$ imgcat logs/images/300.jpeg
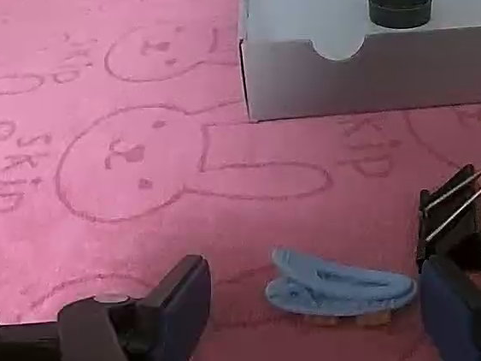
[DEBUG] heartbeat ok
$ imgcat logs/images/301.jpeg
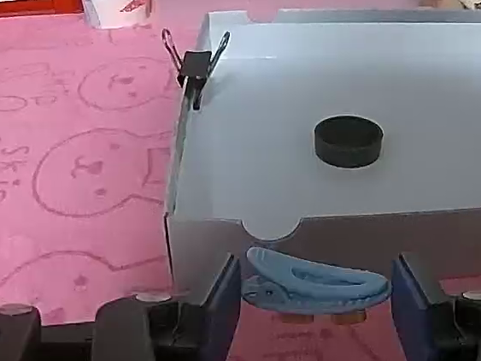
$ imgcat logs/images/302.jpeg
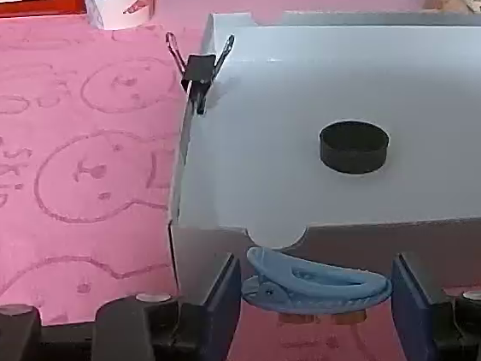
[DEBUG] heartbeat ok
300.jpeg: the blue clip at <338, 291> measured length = 4 cm.
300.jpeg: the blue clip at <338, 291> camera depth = 17 cm.
